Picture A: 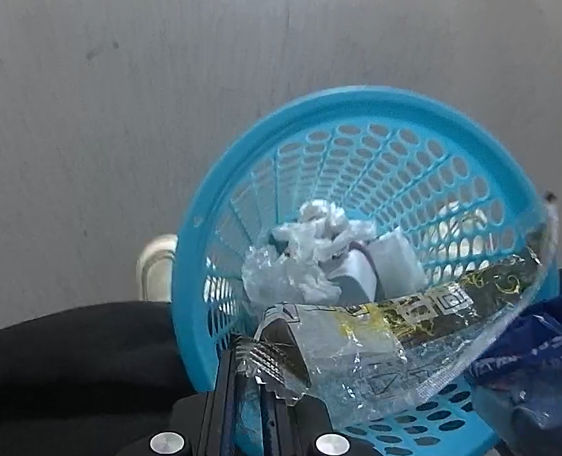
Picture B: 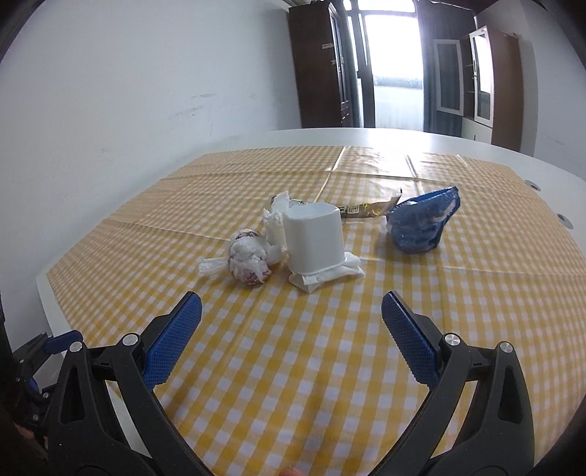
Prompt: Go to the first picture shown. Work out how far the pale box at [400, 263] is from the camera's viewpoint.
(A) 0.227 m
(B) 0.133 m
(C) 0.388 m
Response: C

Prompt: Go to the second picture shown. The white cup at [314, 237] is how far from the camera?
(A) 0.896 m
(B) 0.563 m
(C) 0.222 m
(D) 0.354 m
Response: C

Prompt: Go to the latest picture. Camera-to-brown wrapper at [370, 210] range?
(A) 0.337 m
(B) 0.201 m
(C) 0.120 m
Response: A

